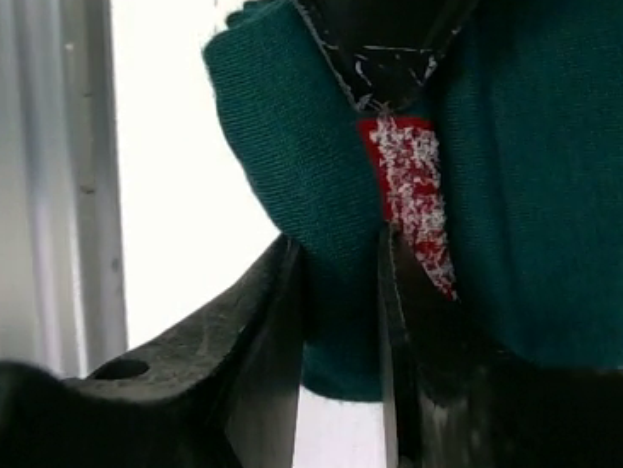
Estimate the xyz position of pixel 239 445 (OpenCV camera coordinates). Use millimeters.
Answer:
(-8, 24, 79)

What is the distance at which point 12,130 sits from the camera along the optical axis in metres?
0.21

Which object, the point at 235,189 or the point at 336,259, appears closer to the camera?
the point at 336,259

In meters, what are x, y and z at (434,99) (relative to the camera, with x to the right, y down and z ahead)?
(0.025, -0.028, 0.135)

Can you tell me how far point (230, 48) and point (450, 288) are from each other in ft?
0.22

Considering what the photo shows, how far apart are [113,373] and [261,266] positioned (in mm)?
47

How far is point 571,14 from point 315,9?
5.7 centimetres

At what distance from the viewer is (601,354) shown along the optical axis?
14.2cm

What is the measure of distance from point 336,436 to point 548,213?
0.09 m

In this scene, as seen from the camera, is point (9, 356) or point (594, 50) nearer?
point (594, 50)

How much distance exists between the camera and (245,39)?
0.12 metres

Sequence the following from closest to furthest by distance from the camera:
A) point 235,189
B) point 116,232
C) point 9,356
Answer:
point 235,189 < point 116,232 < point 9,356

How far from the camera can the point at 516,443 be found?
3.3 centimetres

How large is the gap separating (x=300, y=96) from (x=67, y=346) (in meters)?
0.14

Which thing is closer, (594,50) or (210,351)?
(210,351)

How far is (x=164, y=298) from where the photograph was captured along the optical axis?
20.5cm

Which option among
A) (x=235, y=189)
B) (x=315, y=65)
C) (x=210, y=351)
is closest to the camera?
(x=210, y=351)

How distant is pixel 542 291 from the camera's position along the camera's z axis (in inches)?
5.54

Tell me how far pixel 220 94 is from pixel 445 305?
2.43 inches

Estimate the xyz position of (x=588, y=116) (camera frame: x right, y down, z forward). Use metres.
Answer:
(0.056, -0.024, 0.131)

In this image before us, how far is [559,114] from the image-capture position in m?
0.13

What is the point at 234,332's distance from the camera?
92mm

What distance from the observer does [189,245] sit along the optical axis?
0.19 metres
